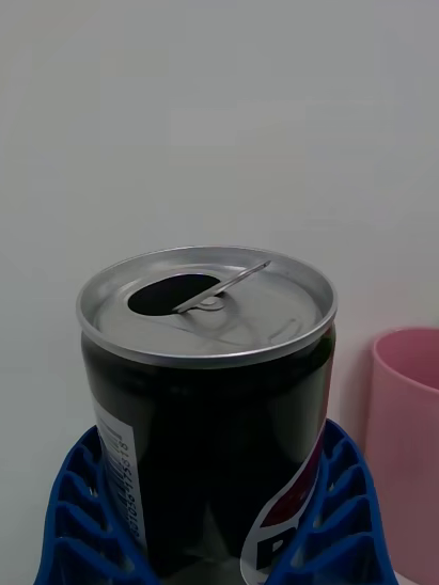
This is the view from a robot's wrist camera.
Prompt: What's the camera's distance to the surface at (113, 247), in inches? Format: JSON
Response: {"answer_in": 12.3}

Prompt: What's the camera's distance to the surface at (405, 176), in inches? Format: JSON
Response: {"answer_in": 17.3}

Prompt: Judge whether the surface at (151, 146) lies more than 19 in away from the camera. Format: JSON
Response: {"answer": false}

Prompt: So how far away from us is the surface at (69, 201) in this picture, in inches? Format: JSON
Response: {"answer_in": 11.4}

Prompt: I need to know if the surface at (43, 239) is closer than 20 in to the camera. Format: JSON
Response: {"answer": true}

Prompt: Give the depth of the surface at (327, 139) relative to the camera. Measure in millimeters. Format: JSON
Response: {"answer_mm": 382}

